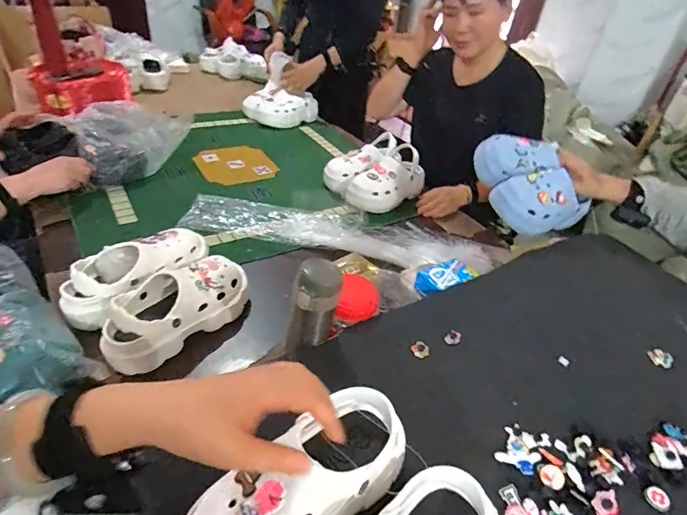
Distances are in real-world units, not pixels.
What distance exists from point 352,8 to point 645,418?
64.06 inches

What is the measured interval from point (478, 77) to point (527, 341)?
88.7 centimetres

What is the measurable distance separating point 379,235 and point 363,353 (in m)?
0.441

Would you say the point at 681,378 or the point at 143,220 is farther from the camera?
the point at 143,220

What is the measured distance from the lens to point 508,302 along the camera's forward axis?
0.719m

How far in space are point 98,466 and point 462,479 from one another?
300 mm

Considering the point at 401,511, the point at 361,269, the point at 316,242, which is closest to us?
the point at 401,511

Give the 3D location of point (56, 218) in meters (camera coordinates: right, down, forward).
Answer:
(-0.643, -0.088, 0.951)

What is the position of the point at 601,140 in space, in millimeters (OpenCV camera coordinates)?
(1389, -632, 2285)

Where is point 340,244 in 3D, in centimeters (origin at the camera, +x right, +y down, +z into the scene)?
(-0.8, -3.0, 96.1)

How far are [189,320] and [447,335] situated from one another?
0.408m

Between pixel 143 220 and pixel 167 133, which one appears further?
pixel 167 133

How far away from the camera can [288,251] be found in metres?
0.951

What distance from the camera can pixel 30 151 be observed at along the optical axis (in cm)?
102.3

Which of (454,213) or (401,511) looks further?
(454,213)

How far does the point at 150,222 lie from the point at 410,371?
737 millimetres

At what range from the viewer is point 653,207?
2.873ft

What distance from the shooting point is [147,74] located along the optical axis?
5.313 ft

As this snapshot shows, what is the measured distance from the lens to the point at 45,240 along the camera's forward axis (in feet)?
3.102

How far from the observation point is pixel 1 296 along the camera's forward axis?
0.655 m

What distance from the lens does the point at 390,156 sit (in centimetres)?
116.4

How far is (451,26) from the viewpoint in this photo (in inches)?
43.56

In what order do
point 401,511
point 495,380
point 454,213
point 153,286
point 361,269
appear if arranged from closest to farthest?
point 401,511 < point 495,380 < point 153,286 < point 361,269 < point 454,213
